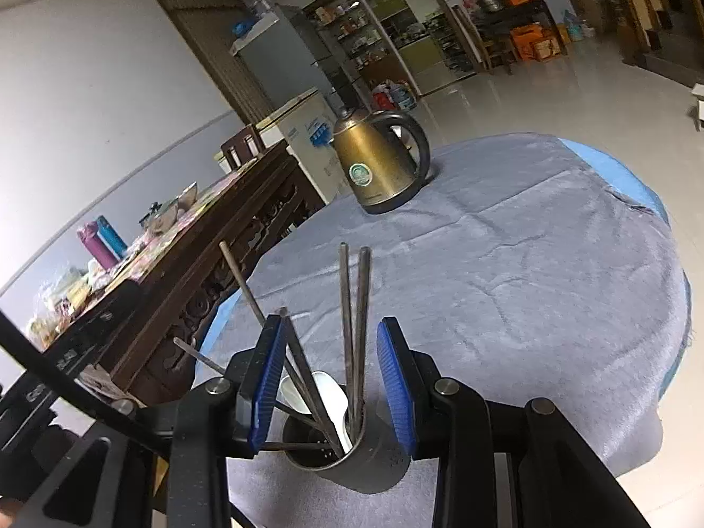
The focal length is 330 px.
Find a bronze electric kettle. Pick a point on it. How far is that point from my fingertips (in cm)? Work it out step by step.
Where the fingertips would meet: at (331, 328), depth ≈ 12.9 cm
Bronze electric kettle: at (382, 174), depth ≈ 67.2 cm
Ahead = object depth - fingertip depth = 67.2 - 12.9 = 54.3 cm
Right of the fingertips ≈ 11.3 cm
Down from the fingertips ≈ -17.1 cm
Total distance = √(ahead² + right² + down²) = √(54.3² + 11.3² + (-17.1)²) = 58.0 cm
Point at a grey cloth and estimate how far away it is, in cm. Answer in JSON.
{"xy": [533, 280], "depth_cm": 34.1}
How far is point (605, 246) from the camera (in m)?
0.297
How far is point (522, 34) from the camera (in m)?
2.918
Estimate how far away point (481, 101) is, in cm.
277.5
